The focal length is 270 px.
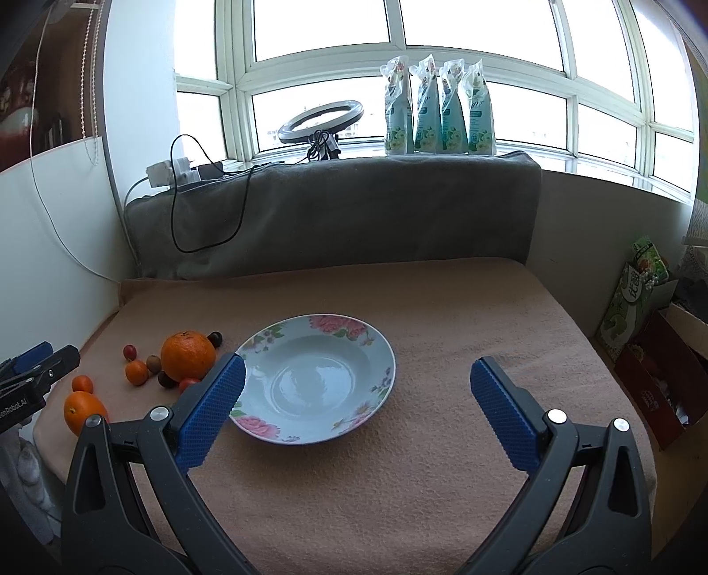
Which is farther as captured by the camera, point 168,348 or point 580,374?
point 168,348

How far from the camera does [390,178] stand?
1.262 ft

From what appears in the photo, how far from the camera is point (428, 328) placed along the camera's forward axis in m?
0.343

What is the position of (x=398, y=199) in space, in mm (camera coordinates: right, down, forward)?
(65, -123, 400)

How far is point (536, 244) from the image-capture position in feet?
1.392

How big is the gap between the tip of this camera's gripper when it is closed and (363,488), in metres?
0.144

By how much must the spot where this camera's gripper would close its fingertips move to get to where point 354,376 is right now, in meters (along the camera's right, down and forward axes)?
(-0.002, 0.067, 0.153)

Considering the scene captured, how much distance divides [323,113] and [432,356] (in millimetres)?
749

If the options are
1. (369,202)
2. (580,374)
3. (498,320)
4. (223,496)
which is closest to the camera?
(223,496)

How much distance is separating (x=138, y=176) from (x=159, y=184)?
0.141 metres

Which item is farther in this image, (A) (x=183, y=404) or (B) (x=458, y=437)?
(B) (x=458, y=437)

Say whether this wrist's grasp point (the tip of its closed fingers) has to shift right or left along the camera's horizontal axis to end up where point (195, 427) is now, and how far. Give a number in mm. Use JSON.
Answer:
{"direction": "left", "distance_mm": 51}

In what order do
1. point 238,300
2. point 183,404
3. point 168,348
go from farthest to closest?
point 238,300 → point 168,348 → point 183,404

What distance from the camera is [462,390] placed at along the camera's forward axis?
25.3cm

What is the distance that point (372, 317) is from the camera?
0.372 m

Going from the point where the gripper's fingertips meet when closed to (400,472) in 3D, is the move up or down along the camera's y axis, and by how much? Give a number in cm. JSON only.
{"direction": "down", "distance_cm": 12.6}

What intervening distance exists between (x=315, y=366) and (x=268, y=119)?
3.744 feet

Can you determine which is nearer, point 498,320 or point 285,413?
point 285,413

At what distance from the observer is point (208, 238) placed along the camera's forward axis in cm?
43.9

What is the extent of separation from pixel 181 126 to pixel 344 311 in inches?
32.77

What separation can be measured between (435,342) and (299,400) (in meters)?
0.174

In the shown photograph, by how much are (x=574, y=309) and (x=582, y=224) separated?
218 millimetres

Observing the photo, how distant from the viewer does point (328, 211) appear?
0.408 metres

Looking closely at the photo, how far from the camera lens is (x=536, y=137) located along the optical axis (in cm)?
89.0

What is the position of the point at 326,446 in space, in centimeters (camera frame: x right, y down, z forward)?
(-2.6, 15.2, 21.5)

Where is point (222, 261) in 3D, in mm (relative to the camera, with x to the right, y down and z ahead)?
(-240, -34, 453)

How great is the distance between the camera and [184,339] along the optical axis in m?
0.287
